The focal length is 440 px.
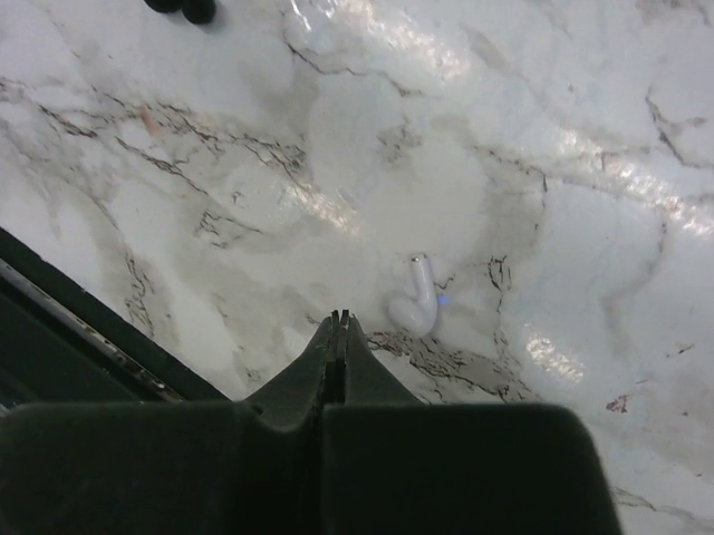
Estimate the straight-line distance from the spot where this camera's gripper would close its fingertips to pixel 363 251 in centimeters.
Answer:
3.8

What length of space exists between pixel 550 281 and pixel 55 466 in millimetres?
159

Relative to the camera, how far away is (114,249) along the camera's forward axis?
20.3 centimetres

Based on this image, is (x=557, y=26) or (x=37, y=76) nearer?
(x=557, y=26)

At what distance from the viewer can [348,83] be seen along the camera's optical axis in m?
0.160

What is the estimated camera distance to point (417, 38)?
0.151 m

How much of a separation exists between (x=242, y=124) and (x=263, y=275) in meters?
0.062

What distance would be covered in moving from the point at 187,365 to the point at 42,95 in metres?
0.137

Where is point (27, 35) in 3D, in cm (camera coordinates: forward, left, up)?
(18.5, 14.2, 10.0)

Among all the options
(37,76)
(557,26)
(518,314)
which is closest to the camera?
(557,26)

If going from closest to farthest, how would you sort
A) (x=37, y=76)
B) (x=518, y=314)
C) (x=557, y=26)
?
(x=557, y=26), (x=518, y=314), (x=37, y=76)

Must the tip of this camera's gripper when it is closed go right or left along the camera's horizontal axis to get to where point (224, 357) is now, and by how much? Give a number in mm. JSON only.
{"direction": "left", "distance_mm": 57}

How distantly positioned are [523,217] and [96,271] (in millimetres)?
193

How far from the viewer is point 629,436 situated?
6.63 inches

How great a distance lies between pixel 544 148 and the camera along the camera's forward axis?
150 millimetres

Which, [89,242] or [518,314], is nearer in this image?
[518,314]

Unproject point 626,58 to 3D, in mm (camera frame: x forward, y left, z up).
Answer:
(138, -85, 68)

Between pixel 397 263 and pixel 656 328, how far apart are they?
0.317 ft

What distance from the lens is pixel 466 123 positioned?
0.505ft

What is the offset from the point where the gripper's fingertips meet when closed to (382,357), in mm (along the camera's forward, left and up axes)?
(36, -15, -17)

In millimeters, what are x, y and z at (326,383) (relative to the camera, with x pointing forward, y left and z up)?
(90, 7, -24)

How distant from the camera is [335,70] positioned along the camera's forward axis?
16.0 centimetres

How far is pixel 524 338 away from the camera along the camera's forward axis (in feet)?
0.552

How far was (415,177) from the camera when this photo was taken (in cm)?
16.3

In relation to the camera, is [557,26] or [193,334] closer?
[557,26]

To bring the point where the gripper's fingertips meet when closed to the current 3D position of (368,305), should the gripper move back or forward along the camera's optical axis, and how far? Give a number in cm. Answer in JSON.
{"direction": "forward", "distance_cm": 3.1}

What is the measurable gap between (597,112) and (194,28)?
151 millimetres
